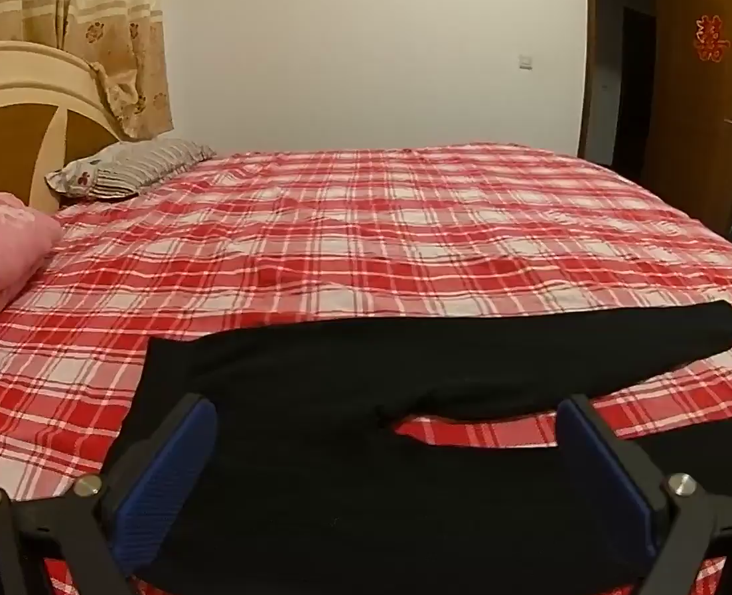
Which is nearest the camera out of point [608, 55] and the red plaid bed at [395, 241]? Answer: The red plaid bed at [395, 241] is the nearer one.
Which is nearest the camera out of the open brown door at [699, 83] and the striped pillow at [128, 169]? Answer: The striped pillow is the nearer one.
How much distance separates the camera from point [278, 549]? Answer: Its depth is about 23.8 cm.
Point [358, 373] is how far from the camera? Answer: I'd estimate 39.1 cm.
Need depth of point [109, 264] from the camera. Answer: 61.7 cm or so.
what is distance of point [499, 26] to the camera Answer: It's 192.3 cm away.
